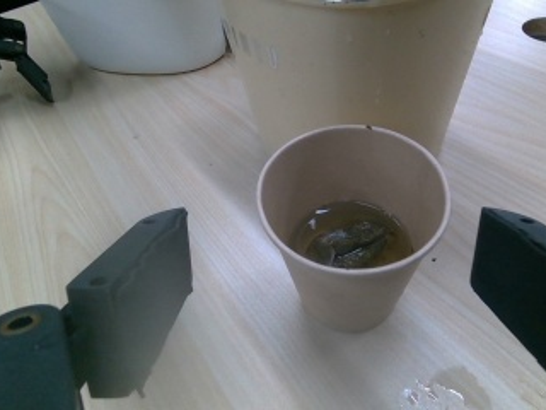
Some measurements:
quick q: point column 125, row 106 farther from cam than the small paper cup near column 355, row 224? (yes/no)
yes
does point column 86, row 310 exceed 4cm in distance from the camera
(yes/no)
yes
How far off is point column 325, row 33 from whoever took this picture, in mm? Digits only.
151
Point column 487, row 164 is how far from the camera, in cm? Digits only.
24.1
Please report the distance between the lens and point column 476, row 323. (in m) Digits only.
0.178
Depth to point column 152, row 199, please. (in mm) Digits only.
267
